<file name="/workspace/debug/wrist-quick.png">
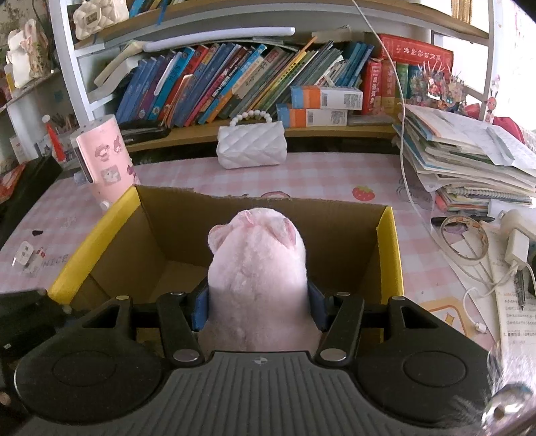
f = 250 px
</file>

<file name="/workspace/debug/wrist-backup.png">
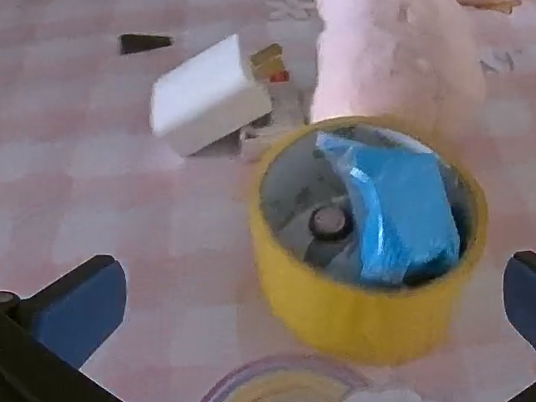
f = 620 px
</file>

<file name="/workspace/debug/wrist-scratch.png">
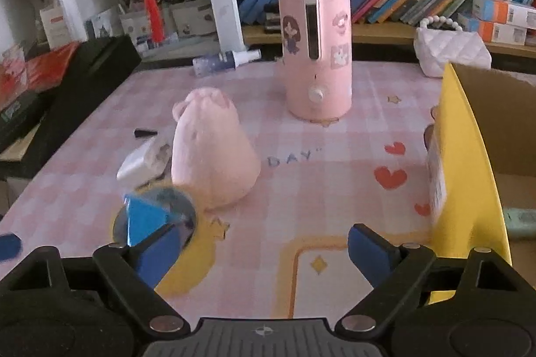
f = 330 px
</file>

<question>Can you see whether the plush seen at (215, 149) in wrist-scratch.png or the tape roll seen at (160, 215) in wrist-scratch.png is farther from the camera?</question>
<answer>Farther: the plush</answer>
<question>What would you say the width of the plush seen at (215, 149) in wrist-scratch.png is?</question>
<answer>Roughly 7.3 centimeters.</answer>
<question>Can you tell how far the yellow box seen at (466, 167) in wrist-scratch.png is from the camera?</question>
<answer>About 18.1 centimeters from the camera.</answer>
